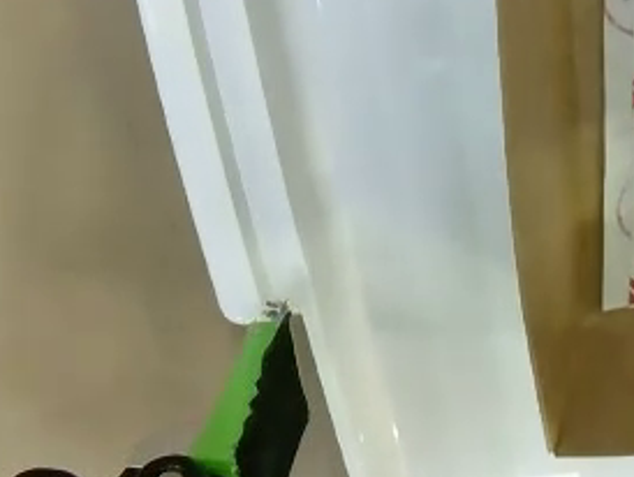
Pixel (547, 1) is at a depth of 5 in.
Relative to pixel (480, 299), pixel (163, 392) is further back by 2 in.
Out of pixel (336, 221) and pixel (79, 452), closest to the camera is pixel (336, 221).
